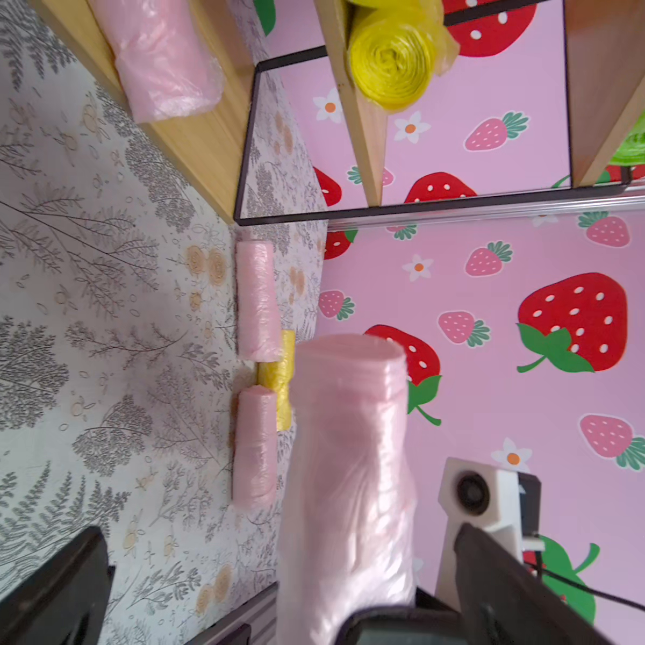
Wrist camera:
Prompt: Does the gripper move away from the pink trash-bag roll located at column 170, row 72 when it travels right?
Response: yes

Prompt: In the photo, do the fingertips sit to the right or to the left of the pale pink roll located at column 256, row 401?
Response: right

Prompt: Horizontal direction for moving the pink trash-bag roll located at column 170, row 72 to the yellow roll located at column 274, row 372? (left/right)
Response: right

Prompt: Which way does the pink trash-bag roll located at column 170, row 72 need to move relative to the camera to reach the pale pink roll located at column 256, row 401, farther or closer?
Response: farther

